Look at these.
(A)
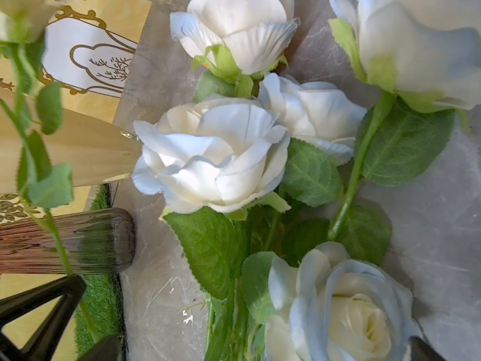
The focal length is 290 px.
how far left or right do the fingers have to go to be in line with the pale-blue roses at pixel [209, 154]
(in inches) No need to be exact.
1 to the left
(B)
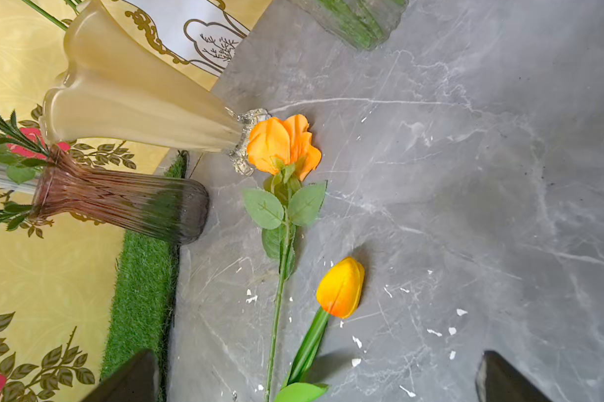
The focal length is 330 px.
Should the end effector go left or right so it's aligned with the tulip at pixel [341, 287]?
right
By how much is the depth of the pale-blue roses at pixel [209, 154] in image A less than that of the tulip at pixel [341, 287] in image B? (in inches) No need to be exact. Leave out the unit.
4
